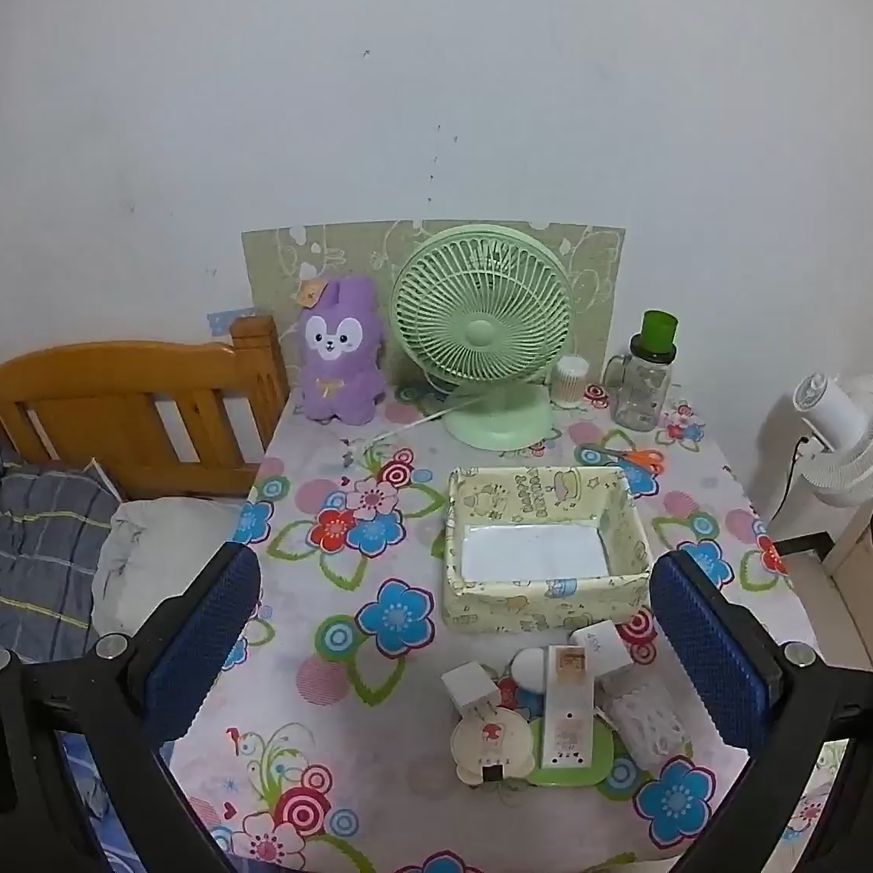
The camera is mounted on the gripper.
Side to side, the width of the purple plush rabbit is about 4.8 inches.
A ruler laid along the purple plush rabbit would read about 8.8 inches.
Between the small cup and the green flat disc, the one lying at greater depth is the small cup.
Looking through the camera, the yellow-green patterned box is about 15.7 inches away.
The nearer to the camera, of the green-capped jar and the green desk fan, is the green desk fan.
